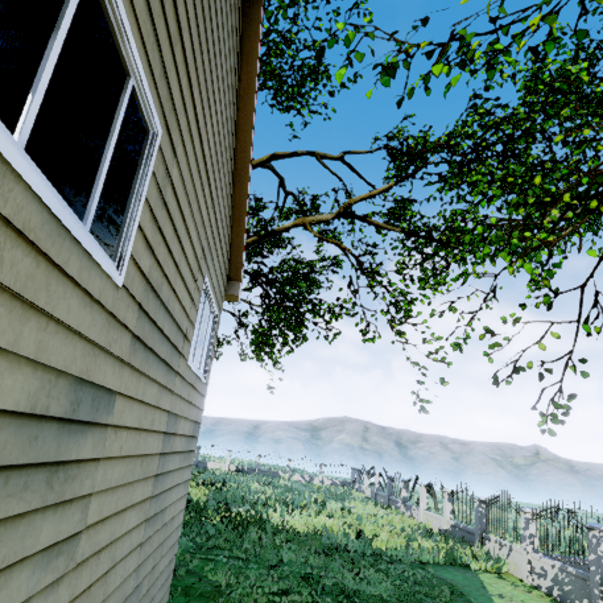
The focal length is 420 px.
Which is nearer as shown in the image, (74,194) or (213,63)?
(74,194)

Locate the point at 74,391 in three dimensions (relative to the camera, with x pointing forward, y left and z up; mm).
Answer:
(2538, 1413, -563)

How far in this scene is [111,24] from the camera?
8.30ft

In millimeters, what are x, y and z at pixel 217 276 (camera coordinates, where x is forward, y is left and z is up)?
(7503, 1524, 423)

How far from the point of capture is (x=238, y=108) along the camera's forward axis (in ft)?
23.5

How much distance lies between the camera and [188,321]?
5.59 metres

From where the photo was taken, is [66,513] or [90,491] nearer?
[66,513]

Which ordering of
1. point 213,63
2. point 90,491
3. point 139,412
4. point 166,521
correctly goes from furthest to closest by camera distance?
point 166,521 → point 213,63 → point 139,412 → point 90,491

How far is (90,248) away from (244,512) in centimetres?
1693

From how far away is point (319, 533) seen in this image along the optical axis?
14778mm

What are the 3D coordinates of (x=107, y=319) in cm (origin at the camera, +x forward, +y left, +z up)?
(292, 137, -14)

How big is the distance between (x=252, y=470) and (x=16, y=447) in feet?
136

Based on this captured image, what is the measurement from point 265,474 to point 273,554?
98.1 feet

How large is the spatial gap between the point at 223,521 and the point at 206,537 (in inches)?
77.3

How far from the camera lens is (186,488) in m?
7.34

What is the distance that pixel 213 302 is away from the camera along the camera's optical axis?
745cm

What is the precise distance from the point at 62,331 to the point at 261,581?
1007 centimetres

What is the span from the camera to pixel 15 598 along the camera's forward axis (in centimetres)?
212

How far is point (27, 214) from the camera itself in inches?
73.5

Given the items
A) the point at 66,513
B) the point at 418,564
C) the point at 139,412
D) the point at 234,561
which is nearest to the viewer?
the point at 66,513

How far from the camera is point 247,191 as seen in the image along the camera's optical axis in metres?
7.98

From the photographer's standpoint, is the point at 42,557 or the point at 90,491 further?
the point at 90,491

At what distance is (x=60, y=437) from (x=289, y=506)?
1927cm
